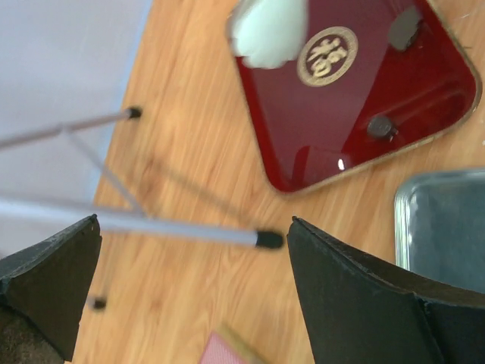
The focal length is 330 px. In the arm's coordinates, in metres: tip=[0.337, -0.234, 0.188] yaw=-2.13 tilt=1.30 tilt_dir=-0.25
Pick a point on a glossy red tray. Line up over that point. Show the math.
Glossy red tray: pixel (317, 101)
Spot straight below the gripper: (351, 247)
Offset right in the picture ≈ -0.013 m
Offset up in the picture ≈ 0.134 m
Picture right, in the arm's axes = (cos(yaw), sin(yaw)) = (cos(-2.13), sin(-2.13)) = (-0.531, -0.848)
Picture up, in the arm's axes = (-sin(yaw), cos(yaw)) = (0.848, -0.531)
Move = offset right · picture right + offset up · picture up = -0.013 · (-0.531, -0.848) + 0.134 · (0.848, -0.531) = (0.121, -0.060) m
New position = tip + move = (0.337, -0.234) + (0.121, -0.060) = (0.458, -0.294) m
Distance to move = √(0.121² + (-0.060)²) = 0.135 m
Lined up already (within 0.02 m)? 0.135 ≥ 0.02, so no
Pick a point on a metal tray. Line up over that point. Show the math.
Metal tray: pixel (452, 205)
Spot straight below the gripper: (351, 247)
Offset right in the picture ≈ 0.071 m
Offset up in the picture ≈ 0.024 m
Picture right, in the arm's axes = (cos(yaw), sin(yaw)) = (cos(-2.13), sin(-2.13)) = (-0.531, -0.848)
Picture up, in the arm's axes = (-sin(yaw), cos(yaw)) = (0.848, -0.531)
Move = offset right · picture right + offset up · picture up = 0.071 · (-0.531, -0.848) + 0.024 · (0.848, -0.531) = (-0.017, -0.073) m
New position = tip + move = (0.337, -0.234) + (-0.017, -0.073) = (0.320, -0.307) m
Distance to move = √((-0.017)² + (-0.073)²) = 0.075 m
Lined up already (within 0.02 m)? 0.075 ≥ 0.02, so no
